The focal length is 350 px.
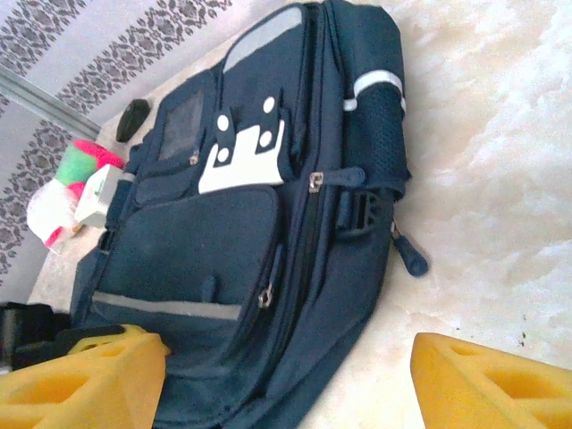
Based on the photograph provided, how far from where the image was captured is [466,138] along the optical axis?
250 millimetres

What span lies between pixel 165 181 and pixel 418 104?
0.271m

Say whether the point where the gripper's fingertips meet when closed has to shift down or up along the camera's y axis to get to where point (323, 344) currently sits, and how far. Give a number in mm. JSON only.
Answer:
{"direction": "down", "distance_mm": 42}

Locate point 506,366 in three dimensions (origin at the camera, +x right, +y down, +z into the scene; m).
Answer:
(0.045, 0.030, 0.071)

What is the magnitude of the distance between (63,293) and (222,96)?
43.5 centimetres

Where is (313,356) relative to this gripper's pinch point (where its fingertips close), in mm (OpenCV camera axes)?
(16, 49, 121)

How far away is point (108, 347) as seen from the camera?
8.2cm

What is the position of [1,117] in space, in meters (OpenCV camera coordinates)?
(-0.600, -0.212, 0.733)

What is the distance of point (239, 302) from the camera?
0.234 metres

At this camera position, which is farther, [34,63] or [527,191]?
[34,63]

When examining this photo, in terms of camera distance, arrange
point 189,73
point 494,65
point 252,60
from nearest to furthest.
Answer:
point 494,65, point 252,60, point 189,73

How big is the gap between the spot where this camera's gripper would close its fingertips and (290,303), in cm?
13.4

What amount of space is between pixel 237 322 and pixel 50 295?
540 mm

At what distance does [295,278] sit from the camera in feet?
0.761

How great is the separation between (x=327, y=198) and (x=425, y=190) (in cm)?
7.3

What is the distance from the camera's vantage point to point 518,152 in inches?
8.83

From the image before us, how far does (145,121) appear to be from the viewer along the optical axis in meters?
0.668

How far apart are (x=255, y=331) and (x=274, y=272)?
0.039 metres

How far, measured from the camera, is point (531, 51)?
0.811 feet

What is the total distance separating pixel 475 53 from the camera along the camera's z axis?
0.275 meters

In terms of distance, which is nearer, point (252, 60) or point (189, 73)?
point (252, 60)

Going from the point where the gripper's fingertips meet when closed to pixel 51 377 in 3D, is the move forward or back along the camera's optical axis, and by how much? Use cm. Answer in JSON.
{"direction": "back", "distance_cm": 2.4}

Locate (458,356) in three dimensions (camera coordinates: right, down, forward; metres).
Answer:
(0.037, 0.030, 0.075)

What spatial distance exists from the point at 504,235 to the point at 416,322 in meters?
0.075

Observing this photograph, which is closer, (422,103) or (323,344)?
(323,344)

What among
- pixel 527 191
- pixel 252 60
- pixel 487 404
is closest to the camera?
pixel 487 404

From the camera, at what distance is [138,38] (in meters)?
0.624
